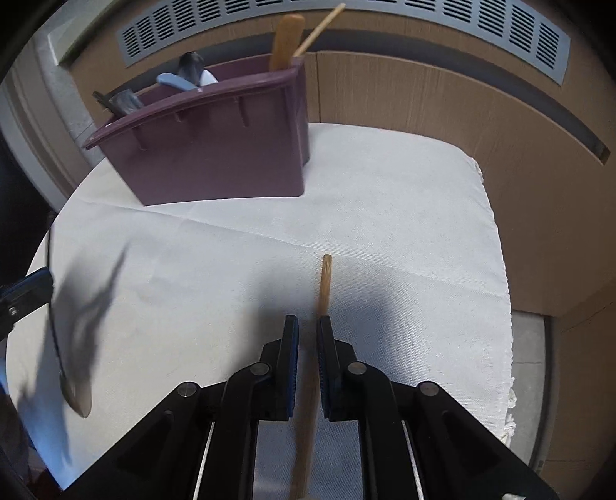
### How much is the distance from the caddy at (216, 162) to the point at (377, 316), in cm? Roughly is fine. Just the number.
15

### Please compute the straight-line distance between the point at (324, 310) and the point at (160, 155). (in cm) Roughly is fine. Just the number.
17

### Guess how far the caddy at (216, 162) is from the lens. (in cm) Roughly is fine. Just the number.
16

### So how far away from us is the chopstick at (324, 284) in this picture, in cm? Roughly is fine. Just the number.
15

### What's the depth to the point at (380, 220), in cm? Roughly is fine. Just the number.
17

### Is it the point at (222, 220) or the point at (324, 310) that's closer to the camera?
point at (324, 310)

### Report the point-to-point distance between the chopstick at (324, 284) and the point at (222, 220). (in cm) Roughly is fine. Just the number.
10

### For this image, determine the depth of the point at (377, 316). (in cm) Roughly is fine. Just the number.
13

